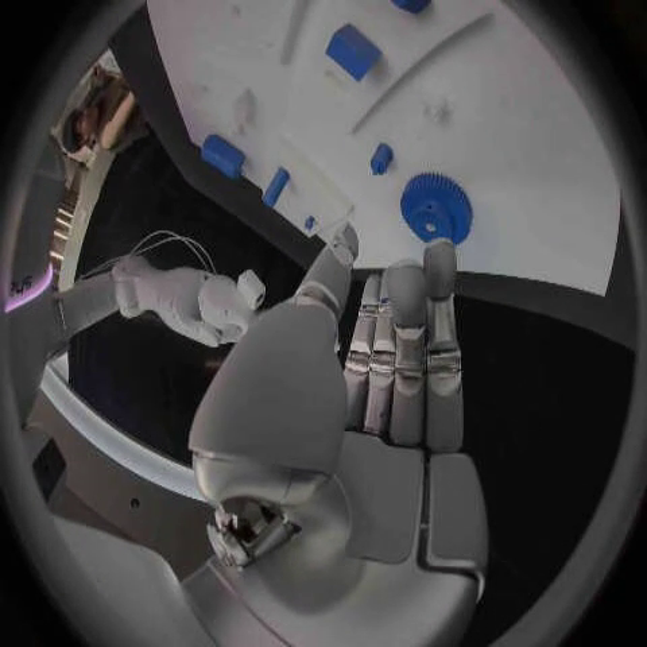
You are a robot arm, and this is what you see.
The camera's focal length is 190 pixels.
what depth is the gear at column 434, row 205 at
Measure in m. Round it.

Around 0.11 m.

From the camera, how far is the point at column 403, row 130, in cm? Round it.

The depth is 9 cm.

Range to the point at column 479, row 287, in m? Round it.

Estimated at 0.19 m.

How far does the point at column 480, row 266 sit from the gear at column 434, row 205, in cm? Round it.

Approximately 9 cm.

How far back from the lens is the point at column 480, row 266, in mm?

Depth: 148 mm.

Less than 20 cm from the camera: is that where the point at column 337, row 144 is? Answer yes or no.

Yes.

